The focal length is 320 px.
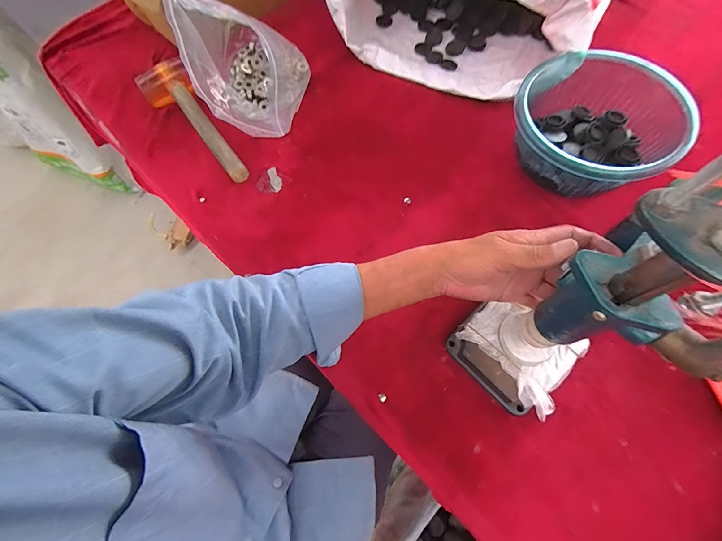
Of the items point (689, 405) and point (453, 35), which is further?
point (453, 35)

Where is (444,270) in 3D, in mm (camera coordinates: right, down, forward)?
(82, 0, 320)

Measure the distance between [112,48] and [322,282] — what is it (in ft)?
2.623

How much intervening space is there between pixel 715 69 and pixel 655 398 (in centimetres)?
59.0

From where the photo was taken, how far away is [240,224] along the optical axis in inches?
19.62

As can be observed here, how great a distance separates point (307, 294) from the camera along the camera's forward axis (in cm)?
32.4

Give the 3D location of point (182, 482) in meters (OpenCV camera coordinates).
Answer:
(-0.139, 0.165, 0.252)

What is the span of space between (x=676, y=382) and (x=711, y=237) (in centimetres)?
33.9

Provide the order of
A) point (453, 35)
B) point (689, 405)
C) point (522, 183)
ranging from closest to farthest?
point (689, 405)
point (522, 183)
point (453, 35)

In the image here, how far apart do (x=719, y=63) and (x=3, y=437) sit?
0.997 m

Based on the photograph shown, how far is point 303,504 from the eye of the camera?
42.5 centimetres

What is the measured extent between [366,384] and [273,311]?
0.524ft

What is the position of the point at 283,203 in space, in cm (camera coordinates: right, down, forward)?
(-12.3, -10.5, 50.9)

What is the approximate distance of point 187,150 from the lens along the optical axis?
1.814 ft

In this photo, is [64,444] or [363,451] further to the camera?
[363,451]

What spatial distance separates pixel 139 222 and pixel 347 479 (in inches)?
56.34

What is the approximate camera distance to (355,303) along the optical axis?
13.06 inches

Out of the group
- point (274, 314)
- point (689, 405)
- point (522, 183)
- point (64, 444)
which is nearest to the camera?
point (64, 444)

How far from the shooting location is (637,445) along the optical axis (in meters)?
0.357

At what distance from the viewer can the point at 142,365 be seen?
0.780ft

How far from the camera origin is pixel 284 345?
1.064 feet

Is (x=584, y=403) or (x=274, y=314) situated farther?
(x=584, y=403)

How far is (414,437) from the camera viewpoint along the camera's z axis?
14.81 inches
